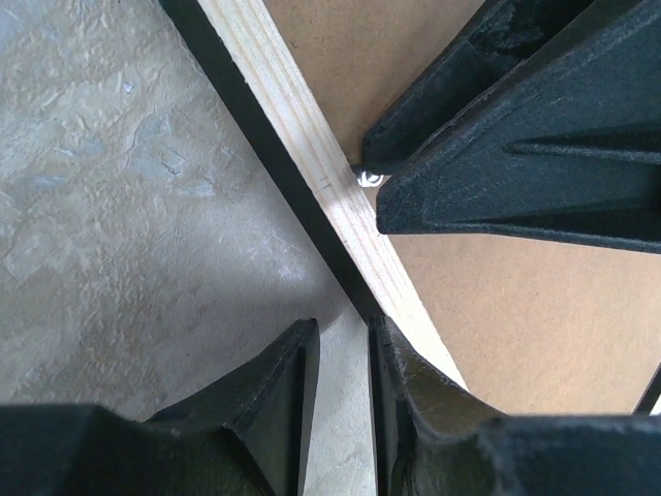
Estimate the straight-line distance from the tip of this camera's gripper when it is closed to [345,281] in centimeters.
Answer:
1.6

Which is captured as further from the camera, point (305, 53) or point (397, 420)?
point (305, 53)

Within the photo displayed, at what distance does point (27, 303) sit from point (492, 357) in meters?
0.18

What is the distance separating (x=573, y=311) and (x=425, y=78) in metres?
0.17

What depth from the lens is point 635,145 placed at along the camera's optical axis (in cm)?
9.3

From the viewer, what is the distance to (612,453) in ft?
0.10

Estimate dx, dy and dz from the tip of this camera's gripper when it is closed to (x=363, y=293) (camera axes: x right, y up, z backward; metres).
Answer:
(0.007, 0.011, -0.005)

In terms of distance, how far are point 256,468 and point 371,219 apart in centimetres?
9.0

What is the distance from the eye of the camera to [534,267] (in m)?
0.20

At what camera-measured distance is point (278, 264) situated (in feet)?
0.47

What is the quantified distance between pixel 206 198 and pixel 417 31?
91 millimetres

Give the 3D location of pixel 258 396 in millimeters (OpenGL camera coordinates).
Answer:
(-13, -27, -82)

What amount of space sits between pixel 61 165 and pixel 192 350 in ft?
0.19

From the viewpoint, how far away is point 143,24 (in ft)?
0.37

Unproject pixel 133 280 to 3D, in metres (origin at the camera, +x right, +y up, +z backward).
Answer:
(-0.051, -0.009, -0.121)

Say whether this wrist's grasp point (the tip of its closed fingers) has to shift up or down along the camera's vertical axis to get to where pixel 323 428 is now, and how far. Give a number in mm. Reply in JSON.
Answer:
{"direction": "down", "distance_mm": 40}

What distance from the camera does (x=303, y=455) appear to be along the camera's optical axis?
11.2 centimetres

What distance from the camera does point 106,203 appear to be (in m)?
0.11

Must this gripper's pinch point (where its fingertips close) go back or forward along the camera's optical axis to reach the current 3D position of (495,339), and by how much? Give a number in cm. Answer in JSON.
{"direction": "forward", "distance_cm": 5.1}

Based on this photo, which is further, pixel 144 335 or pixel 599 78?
pixel 144 335

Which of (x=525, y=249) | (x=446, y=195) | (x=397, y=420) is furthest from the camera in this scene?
(x=525, y=249)

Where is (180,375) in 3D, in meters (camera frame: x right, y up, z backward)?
(-0.043, -0.037, -0.131)

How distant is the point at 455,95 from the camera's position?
126 mm

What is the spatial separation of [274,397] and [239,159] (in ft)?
0.24

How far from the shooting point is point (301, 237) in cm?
14.6

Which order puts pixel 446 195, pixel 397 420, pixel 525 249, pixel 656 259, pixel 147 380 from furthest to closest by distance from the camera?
pixel 656 259, pixel 525 249, pixel 147 380, pixel 446 195, pixel 397 420

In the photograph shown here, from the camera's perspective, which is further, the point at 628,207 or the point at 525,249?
the point at 525,249
